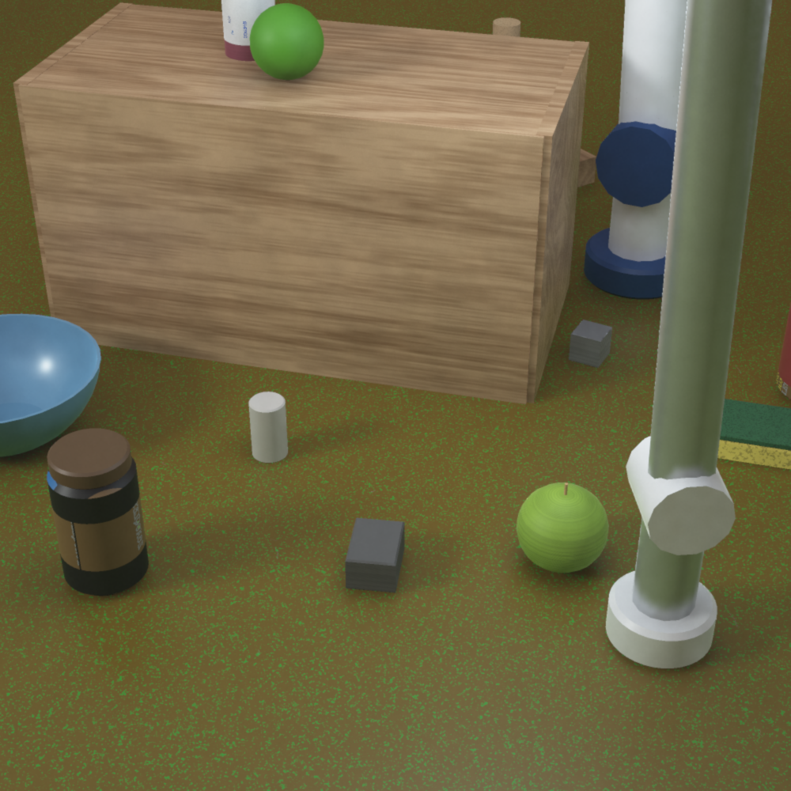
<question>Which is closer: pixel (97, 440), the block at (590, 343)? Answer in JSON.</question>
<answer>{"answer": "pixel (97, 440)"}</answer>
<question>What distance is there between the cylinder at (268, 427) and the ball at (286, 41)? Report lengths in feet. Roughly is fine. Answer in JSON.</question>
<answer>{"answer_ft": 1}</answer>
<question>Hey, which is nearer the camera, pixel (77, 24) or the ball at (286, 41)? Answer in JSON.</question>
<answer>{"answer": "ball at (286, 41)"}</answer>
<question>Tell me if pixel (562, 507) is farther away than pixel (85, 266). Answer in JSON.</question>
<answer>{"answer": false}</answer>
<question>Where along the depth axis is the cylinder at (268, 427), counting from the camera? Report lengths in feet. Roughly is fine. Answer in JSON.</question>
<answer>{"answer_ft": 4}</answer>
